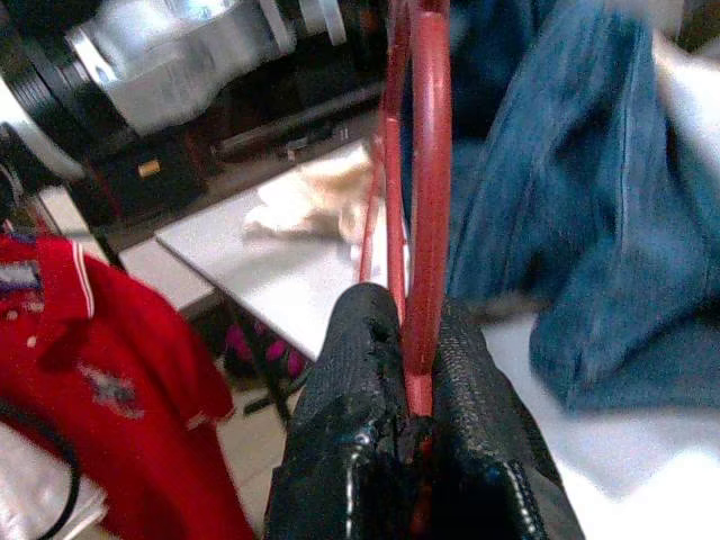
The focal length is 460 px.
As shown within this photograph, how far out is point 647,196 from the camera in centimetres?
20.3

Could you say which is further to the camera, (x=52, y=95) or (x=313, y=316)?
(x=313, y=316)

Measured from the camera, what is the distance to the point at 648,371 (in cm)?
21.2

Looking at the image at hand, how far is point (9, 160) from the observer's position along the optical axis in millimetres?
245

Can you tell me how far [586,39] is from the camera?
21.8 centimetres

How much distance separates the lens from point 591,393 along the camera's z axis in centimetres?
21.3

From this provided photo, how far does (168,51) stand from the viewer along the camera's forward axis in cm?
23.7

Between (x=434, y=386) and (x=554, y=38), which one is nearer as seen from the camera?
(x=434, y=386)

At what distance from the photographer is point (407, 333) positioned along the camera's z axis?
6.4 cm

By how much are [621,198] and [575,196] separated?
2.4 centimetres

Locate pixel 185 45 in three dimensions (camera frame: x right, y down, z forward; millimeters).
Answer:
(-94, -118, 238)

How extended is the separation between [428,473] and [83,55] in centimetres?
27.1

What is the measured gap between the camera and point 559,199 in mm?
223

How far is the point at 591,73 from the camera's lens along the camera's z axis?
21.6 cm

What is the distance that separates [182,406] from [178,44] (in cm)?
49.2

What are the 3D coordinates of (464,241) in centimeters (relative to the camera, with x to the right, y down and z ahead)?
(5.5, -1.4, 24.7)

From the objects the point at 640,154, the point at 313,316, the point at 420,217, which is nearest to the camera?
the point at 420,217

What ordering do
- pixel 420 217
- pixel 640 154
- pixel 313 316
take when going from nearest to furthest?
1. pixel 420 217
2. pixel 640 154
3. pixel 313 316

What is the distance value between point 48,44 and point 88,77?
0.02 meters

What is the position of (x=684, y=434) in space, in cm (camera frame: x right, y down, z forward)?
(14.3, 7.4, 20.1)

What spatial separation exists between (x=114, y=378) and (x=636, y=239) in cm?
54.9

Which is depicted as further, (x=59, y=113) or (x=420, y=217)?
(x=59, y=113)

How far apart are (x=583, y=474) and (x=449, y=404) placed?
177mm
